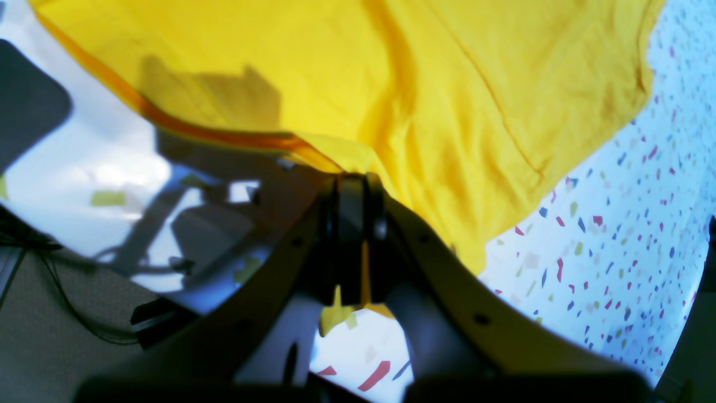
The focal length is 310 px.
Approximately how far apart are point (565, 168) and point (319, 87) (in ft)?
0.632

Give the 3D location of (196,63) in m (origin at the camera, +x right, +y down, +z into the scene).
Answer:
(-0.058, -0.050, 0.109)

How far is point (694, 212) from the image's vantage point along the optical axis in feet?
1.267

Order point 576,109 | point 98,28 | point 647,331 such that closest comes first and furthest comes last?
point 98,28 < point 576,109 < point 647,331

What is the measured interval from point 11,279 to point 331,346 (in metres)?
0.841

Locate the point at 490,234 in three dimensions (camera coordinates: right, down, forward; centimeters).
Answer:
(8.3, 2.0, 19.3)

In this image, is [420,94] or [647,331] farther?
[647,331]

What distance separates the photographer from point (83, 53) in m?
0.095

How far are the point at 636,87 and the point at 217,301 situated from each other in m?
0.343

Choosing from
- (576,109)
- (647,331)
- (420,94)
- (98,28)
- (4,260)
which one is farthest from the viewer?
(4,260)

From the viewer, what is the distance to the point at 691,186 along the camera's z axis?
1.196ft

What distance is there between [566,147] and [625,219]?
14.2 cm

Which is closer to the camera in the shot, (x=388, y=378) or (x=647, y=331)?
(x=388, y=378)

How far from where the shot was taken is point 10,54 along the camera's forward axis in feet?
0.288

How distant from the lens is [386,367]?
0.180 meters

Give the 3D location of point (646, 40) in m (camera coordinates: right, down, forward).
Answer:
(0.240, -0.135, 0.251)

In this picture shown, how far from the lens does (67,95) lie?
96 millimetres

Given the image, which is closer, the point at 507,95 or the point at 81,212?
the point at 81,212

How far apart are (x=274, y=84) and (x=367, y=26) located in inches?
2.00

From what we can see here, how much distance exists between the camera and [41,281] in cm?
64.0

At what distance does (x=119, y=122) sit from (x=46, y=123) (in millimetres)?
19

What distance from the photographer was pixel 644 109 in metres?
0.270

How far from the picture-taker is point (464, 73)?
0.539 ft
